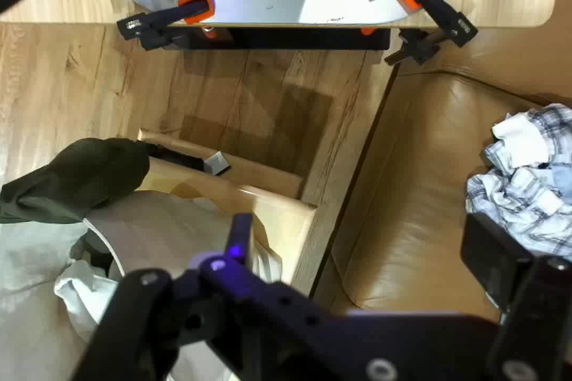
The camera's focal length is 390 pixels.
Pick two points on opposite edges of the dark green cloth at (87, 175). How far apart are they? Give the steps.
Real size ≈ 24.8 cm
Edge pixels: (7, 223), (143, 143)
Size in the image = √((143 − 7)² + (223 − 143)²) = 158 px
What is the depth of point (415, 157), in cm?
87.9
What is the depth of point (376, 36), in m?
1.153
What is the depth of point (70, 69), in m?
1.212
